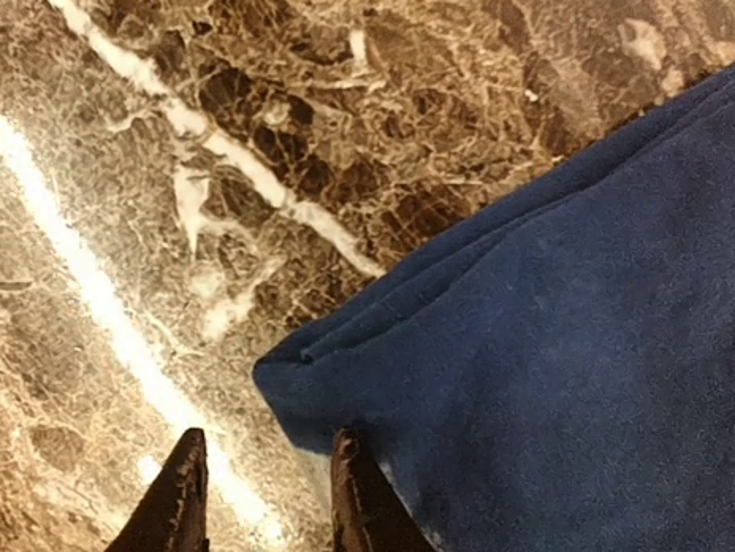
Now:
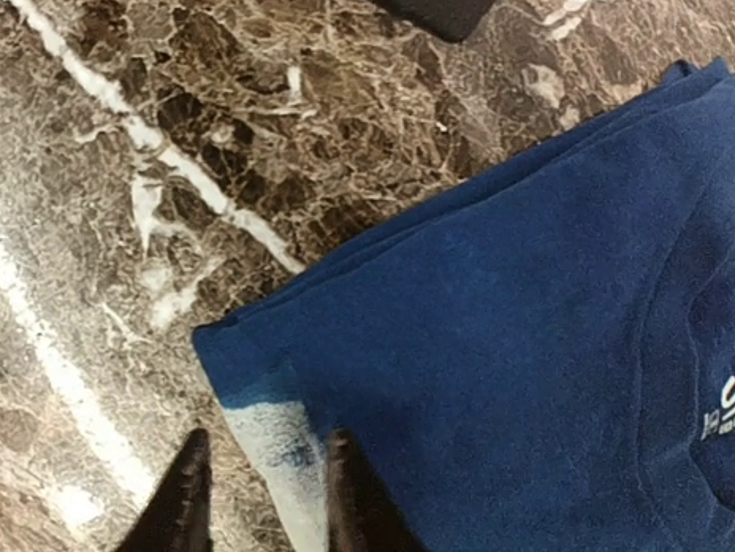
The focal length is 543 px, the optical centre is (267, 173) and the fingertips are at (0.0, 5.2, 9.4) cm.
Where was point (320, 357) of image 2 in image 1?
[393, 389]
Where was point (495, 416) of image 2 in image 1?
[586, 442]
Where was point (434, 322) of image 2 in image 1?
[522, 342]
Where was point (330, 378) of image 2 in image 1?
[405, 412]
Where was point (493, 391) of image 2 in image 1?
[585, 414]
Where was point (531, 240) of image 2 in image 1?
[635, 240]
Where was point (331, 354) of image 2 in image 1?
[405, 384]
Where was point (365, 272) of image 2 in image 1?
[442, 286]
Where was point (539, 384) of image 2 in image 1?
[636, 403]
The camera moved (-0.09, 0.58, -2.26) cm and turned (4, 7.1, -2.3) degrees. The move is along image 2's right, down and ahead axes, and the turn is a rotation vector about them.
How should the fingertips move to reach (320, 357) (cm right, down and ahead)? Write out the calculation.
Match in image 1: (393, 389)
Lens distortion: large, but it mostly cancels out here
With the camera's turn undone = (393, 389) rotated by (-4, -7.1, 2.3) degrees = (317, 433)
Shift in y = 433 - 357 = 76 px
Pixels from centre = 433 - 173 = 260 px
Depth = (focal length × move down - pixels from centre × move ahead) / shift = (543 × 0.58 - 260 × (-2.26)) / 76 = (314.94 - (-587.6)) / 76 = 902.54 / 76 = 11.9 cm
Right of the camera ≈ 1.2 cm
Down from the camera ≈ 4.2 cm
From the fingertips = (right, down, depth) - fingertips = (1.2, 4.2, 11.9) - (0.0, 5.2, 9.4) = (1.2, -1.0, 2.5) cm
Is that point where the fingertips would close? no
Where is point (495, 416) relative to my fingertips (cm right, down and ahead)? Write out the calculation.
Match in image 1: (586, 442)
Lens distortion: too large to triangulate
Depth by eye ≈ 12.6 cm
Right of the camera ≈ 6.0 cm
Down from the camera ≈ 6.4 cm
From the fingertips = (right, down, depth) - fingertips = (6.0, 6.4, 12.6) - (0.0, 5.2, 9.4) = (6.0, 1.2, 3.2) cm
Is that point where the fingertips would close? no
